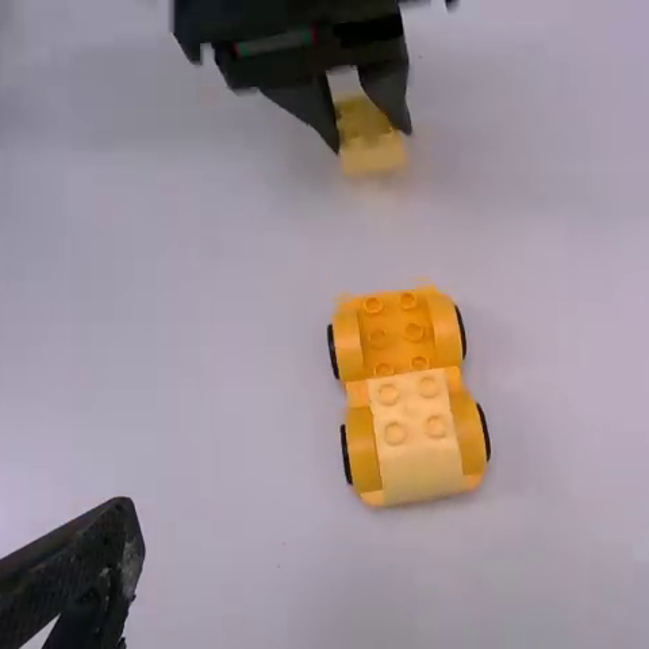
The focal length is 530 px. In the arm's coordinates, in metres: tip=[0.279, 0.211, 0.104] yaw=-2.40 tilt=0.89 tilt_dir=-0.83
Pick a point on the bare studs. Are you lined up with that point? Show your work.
Bare studs: pixel (377, 337)
Going straight down, the gripper lands at: (402, 555)
Gap right in the image ≈ -0.009 m
Gap up in the image ≈ 0.089 m
Image right, in the arm's axes = (cos(yaw), sin(yaw)) = (cos(-2.40), sin(-2.40)) = (-0.737, -0.675)
Image up, in the arm's axes = (-sin(yaw), cos(yaw)) = (0.675, -0.737)
Move = gap right · image right + gap up · image up = -0.009 · (-0.737, -0.675) + 0.089 · (0.675, -0.737) = (0.067, -0.060) m
Goal = tip + move = (0.279, 0.211) + (0.067, -0.060) = (0.346, 0.151) m
Length of the move = √(0.067² + (-0.060)²) = 0.090 m
Lined up (within 0.02 m)? 0.090 ≥ 0.02, so no
